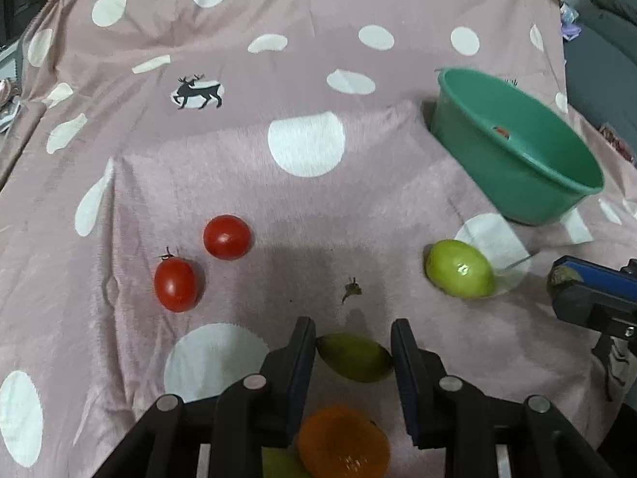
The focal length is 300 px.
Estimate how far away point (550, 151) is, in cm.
31.1
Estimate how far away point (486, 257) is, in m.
0.205
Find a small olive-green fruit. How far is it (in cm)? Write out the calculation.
Pixel: (356, 357)
Opposite edges: (347, 379), (360, 335)
Apparent span = √((360 - 347)² + (379 - 335)²) = 46 px
True span ≈ 1.8 cm
Depth = focal length · true span / apparent span = 300 · 1.8 / 46 = 11.7 cm
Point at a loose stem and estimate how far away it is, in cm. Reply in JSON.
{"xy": [352, 289], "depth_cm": 18.6}
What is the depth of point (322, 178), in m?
0.231
